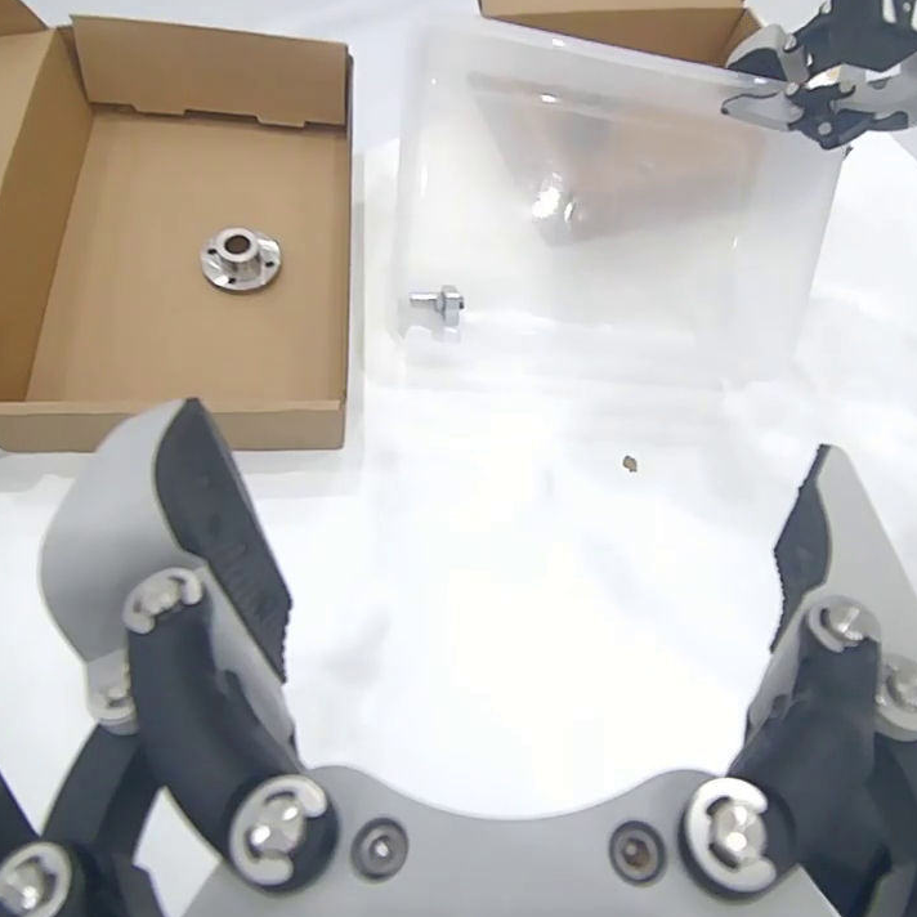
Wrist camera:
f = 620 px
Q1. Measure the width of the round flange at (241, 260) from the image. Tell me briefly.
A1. Close to 5.7 cm.

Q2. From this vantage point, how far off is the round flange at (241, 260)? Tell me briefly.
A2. Its depth is about 44.5 cm.

